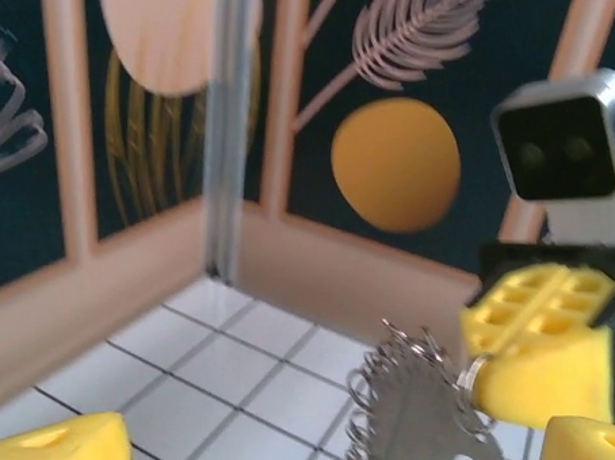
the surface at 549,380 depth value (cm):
15
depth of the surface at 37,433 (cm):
8
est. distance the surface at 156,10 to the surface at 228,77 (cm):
15
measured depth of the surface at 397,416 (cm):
17
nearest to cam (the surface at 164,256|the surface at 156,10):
surface at 156,10
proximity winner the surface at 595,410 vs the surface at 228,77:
surface at 595,410
